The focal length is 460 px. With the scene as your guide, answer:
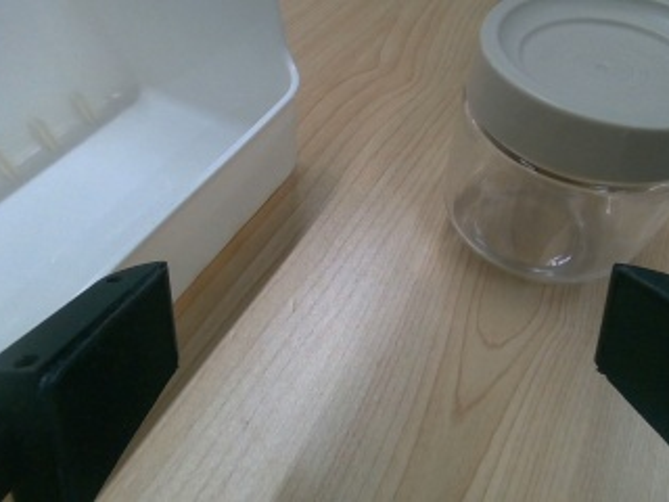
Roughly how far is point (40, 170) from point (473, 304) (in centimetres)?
22.1

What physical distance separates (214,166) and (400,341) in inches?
3.70

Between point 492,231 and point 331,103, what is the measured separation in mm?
137

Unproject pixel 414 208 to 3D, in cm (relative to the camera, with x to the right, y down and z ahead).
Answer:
(3.8, -2.0, 21.4)

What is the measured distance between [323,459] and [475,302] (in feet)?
0.276

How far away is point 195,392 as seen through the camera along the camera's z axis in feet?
0.547

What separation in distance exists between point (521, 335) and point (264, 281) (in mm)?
106

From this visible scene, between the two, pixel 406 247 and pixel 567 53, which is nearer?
pixel 567 53

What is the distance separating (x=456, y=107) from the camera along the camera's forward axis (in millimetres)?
257

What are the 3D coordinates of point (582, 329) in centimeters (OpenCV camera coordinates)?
(9.6, 3.1, 17.3)

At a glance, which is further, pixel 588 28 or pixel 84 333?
pixel 588 28

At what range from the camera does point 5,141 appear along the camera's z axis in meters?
0.223

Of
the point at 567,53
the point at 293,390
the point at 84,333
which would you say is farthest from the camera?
the point at 293,390

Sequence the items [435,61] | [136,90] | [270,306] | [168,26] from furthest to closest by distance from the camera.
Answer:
1. [435,61]
2. [136,90]
3. [168,26]
4. [270,306]

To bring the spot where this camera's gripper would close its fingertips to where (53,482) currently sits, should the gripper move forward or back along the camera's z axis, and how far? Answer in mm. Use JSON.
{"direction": "back", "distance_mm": 53}

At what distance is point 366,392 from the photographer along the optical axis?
0.536ft

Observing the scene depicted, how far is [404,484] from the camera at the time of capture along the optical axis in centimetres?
14.5

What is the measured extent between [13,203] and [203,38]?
0.399 ft

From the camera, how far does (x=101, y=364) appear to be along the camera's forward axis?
0.221ft

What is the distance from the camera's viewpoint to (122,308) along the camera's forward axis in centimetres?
7.3

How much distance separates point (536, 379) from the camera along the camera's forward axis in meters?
0.163

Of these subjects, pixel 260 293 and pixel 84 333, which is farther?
pixel 260 293

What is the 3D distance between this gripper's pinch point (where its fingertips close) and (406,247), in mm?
89

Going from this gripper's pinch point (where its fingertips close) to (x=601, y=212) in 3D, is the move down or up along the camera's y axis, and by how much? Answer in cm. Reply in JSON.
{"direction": "up", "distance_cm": 2.0}

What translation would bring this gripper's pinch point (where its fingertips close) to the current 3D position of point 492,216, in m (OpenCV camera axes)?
(0.044, -0.020, 0.049)

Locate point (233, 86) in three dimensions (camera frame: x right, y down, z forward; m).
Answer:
(-0.049, -0.080, 0.223)

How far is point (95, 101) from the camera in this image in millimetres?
250
